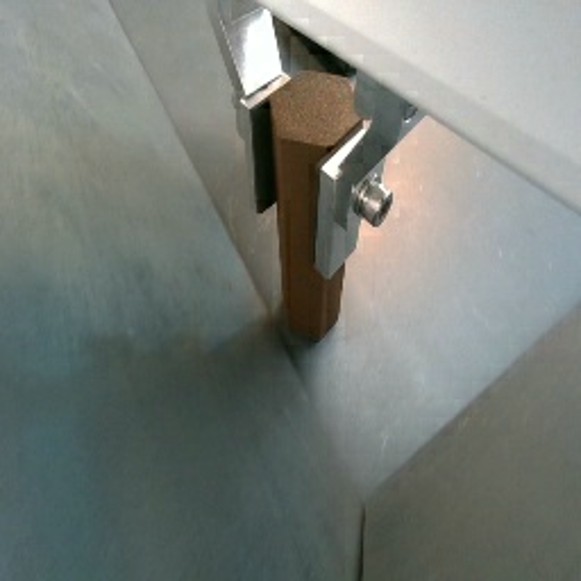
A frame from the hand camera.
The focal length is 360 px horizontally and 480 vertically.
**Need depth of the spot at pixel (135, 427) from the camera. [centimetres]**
Around 10.6 cm

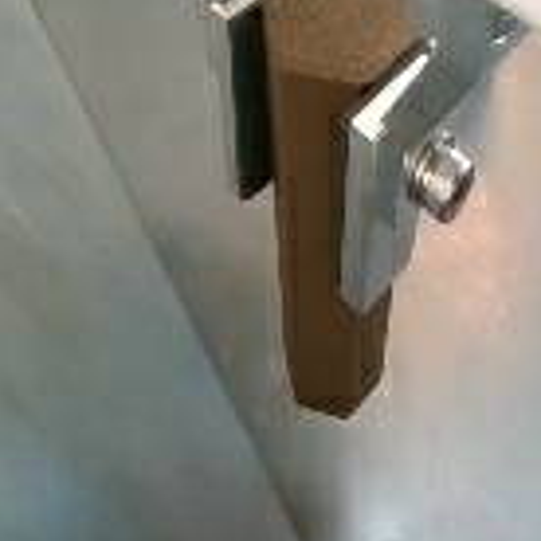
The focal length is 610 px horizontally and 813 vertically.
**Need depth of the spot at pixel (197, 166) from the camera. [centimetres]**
Around 34.4 cm

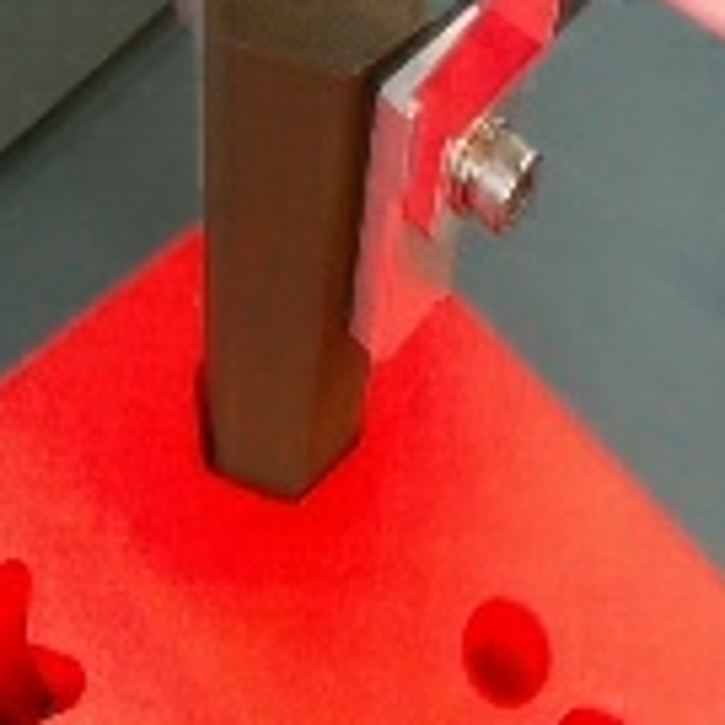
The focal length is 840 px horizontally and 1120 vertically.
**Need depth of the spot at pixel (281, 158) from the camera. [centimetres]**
Around 12.0 cm

